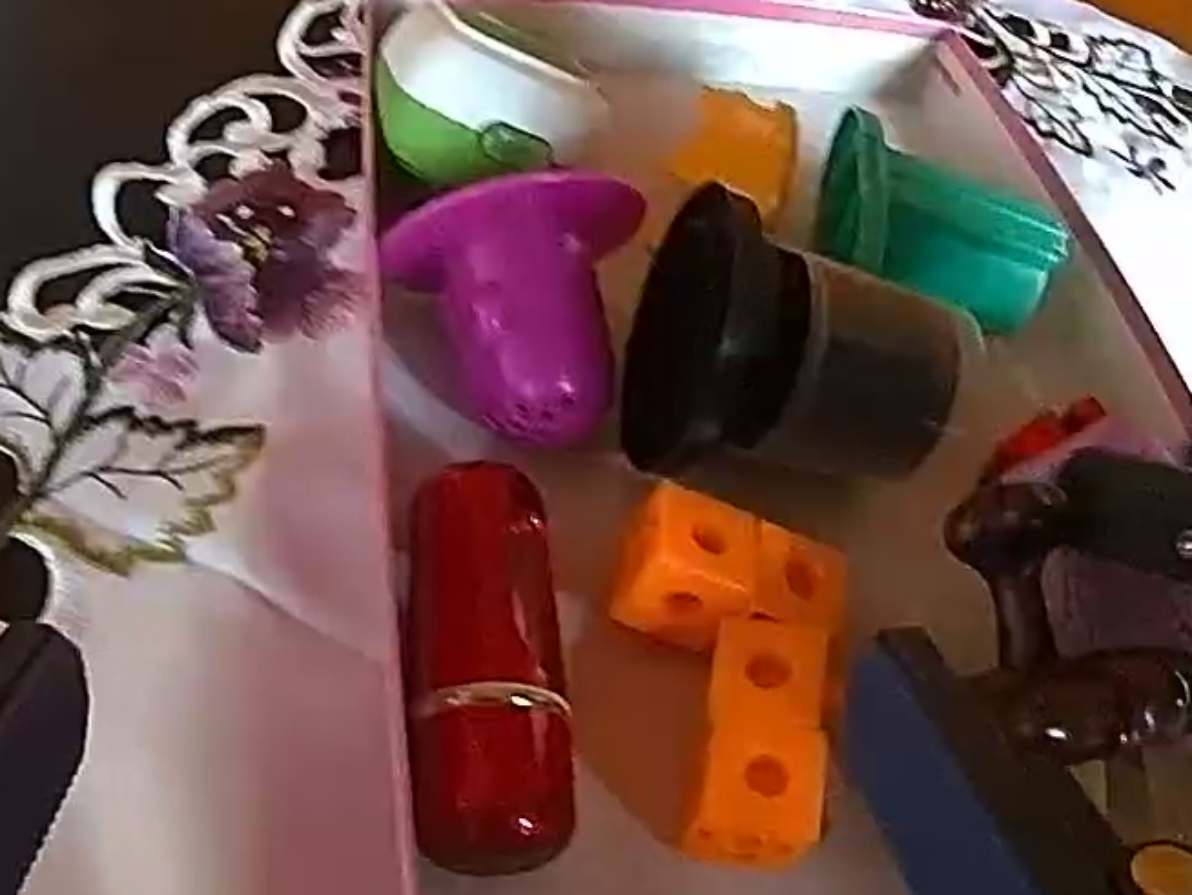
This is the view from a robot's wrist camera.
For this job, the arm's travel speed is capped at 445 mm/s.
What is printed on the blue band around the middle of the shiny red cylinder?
The band around the red cylinder is gold or silvery, not blue, and no printing can be seen on it.
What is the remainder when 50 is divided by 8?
The remainder is 2.
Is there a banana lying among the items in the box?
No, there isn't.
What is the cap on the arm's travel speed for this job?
The arm's travel speed is capped at 445 mm/s.
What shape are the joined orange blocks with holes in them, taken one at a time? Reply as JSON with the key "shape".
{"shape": "cube"}
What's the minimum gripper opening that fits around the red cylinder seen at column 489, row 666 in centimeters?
2.5
